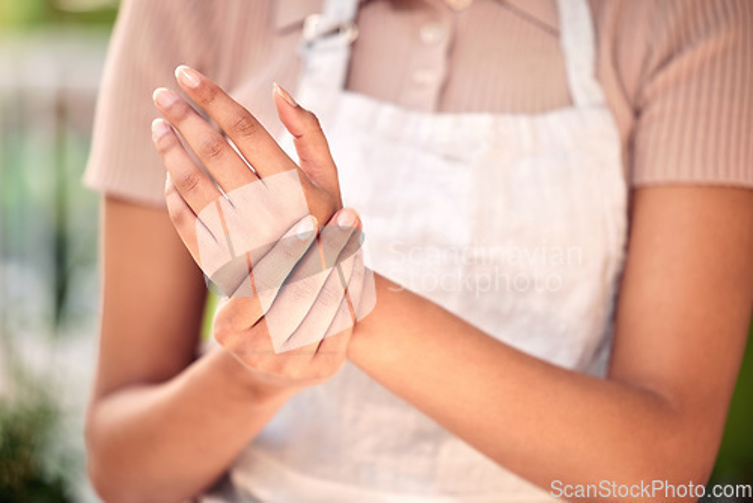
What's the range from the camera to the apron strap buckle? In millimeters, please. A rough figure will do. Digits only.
878
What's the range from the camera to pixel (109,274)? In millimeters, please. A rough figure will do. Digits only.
892
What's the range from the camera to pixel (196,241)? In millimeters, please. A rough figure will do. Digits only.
611
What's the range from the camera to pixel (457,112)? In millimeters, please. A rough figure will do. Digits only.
879
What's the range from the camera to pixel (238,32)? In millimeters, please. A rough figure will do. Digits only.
891
